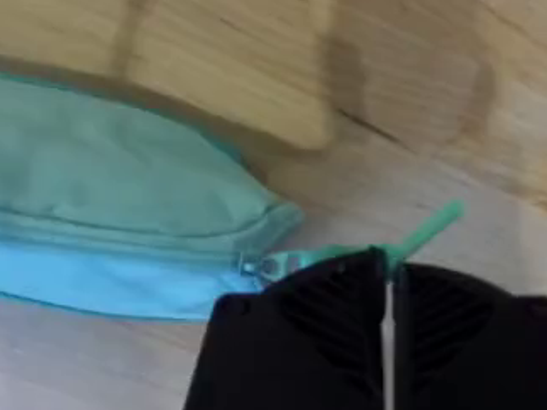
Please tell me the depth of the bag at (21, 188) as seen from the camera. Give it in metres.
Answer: 0.247 metres.
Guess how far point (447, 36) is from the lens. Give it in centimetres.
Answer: 24.5 centimetres.
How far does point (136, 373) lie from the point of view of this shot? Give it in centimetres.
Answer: 31.0 centimetres.
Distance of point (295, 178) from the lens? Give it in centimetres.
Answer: 27.0 centimetres.
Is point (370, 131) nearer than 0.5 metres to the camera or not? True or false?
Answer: True.
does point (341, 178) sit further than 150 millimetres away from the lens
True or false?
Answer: True.
